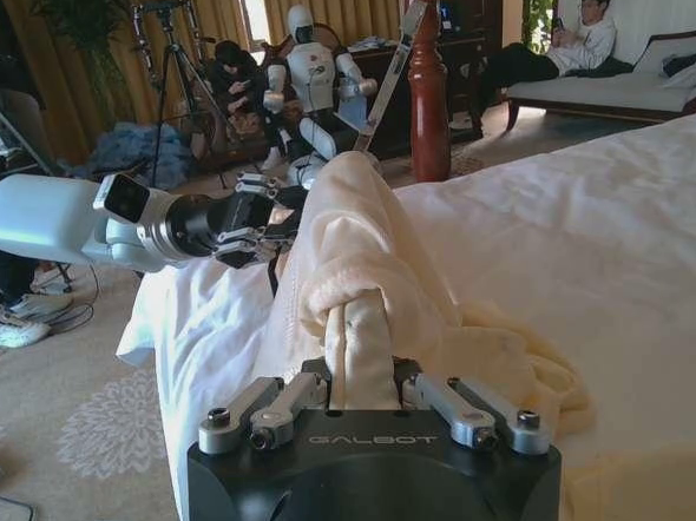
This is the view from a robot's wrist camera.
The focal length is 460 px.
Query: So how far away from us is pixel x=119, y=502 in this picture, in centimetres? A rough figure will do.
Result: 108 centimetres
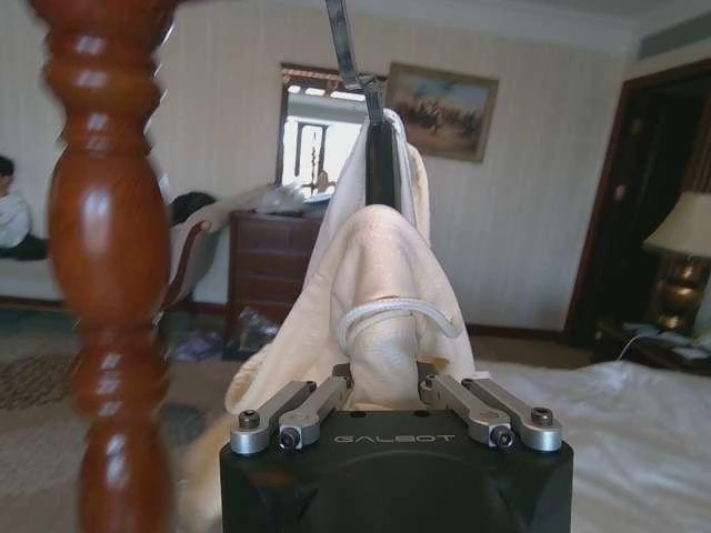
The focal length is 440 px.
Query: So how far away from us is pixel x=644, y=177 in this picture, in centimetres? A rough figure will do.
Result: 324 centimetres
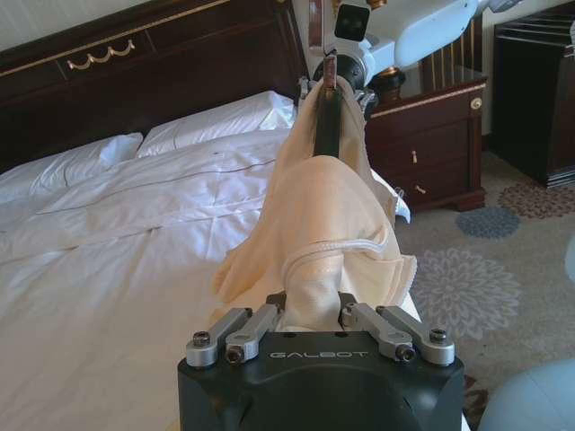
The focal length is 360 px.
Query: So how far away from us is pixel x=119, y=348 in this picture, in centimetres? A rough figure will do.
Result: 64 centimetres
